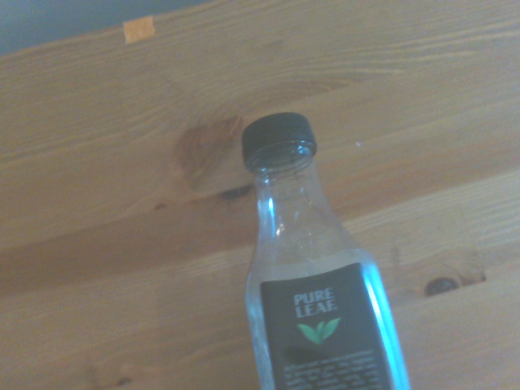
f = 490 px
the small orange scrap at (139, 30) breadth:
22 millimeters
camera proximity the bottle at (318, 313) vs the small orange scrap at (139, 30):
the bottle
